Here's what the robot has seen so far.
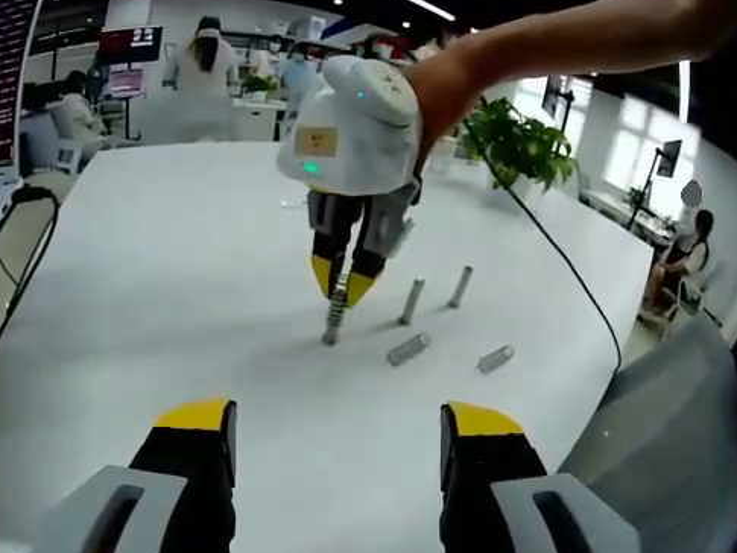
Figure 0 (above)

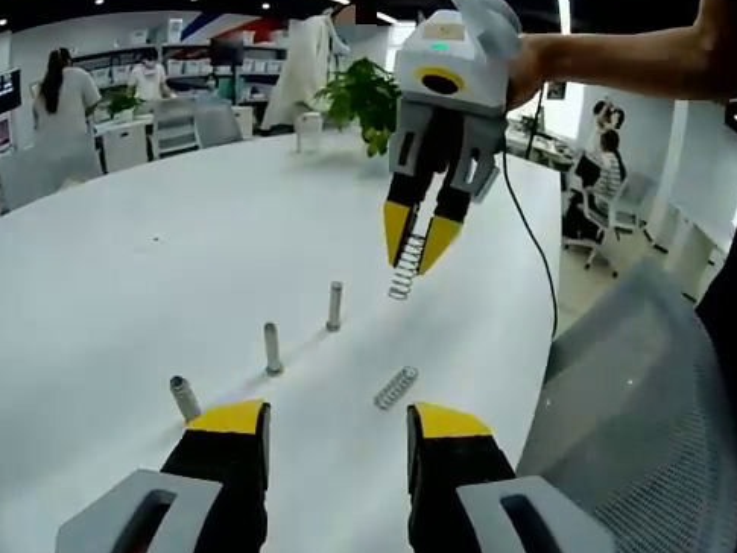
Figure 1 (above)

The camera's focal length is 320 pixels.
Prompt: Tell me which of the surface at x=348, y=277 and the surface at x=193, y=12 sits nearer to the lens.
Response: The nearer one is the surface at x=348, y=277.

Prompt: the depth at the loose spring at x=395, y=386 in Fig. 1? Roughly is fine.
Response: 283mm.

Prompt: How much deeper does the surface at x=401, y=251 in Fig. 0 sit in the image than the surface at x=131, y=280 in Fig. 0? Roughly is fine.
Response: It's 210mm deeper.

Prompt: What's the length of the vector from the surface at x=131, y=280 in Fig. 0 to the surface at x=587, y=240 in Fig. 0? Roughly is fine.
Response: approx 1199mm

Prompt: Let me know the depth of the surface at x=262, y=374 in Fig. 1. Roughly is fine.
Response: Depth: 280mm.

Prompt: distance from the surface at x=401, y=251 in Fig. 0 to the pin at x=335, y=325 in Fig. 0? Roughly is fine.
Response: ~248mm

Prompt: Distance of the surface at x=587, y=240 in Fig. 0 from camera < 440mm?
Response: no

